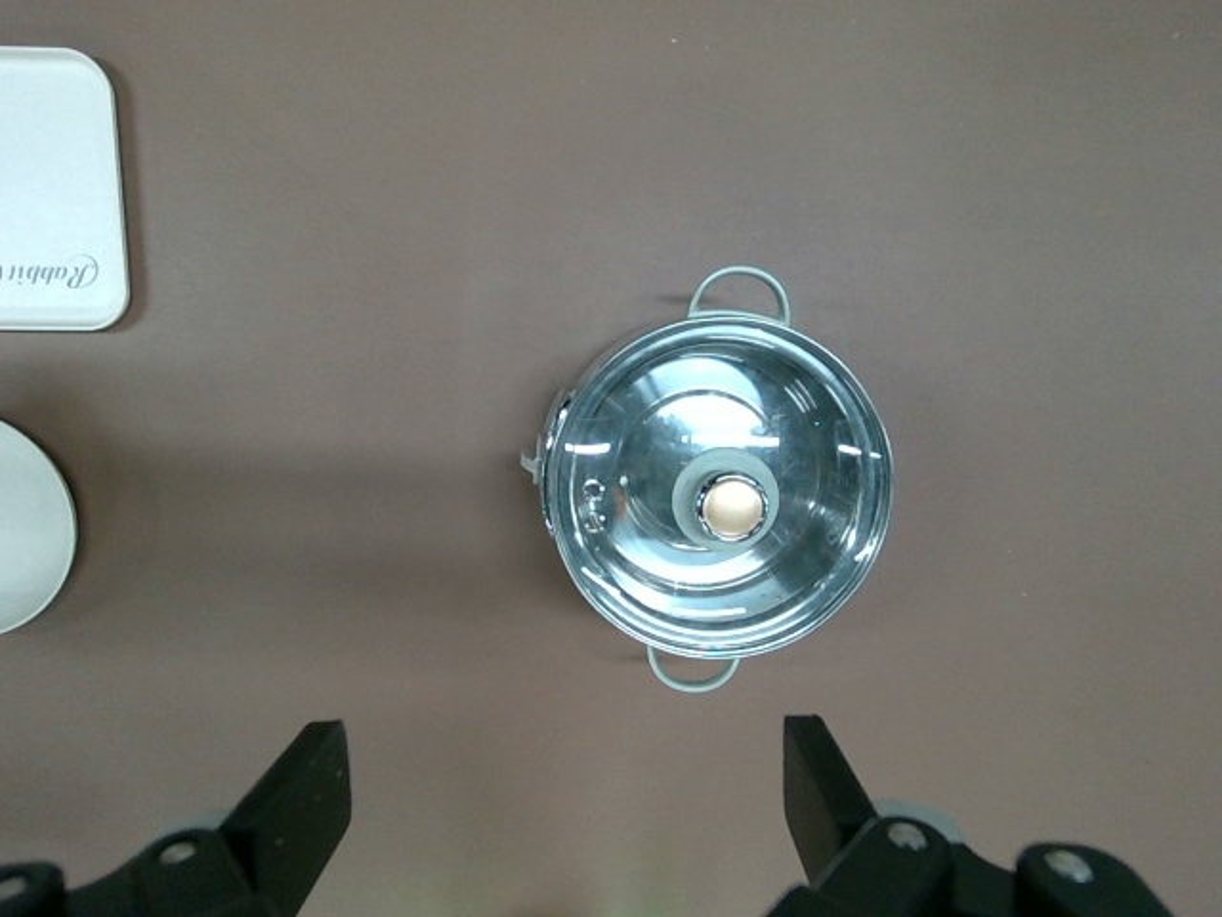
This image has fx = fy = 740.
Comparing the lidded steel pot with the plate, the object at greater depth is the plate.
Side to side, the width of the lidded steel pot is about 240 millimetres.
